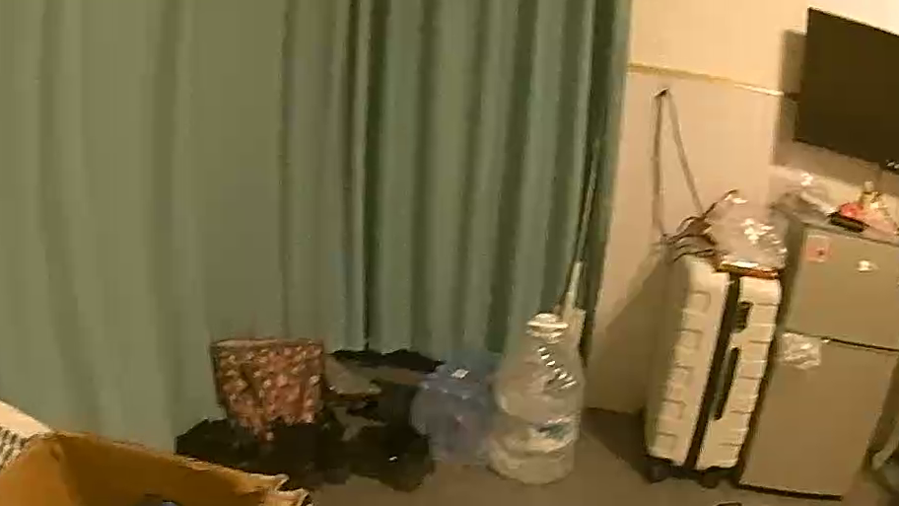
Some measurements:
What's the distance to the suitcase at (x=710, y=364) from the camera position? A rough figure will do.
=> The suitcase at (x=710, y=364) sits about 1.5 m away.
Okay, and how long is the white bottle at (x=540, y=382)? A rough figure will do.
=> Roughly 0.5 m.
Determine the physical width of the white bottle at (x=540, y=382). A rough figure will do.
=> Looks like 0.2 m.
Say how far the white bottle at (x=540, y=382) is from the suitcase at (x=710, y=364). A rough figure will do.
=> Straight line: 0.5 m.
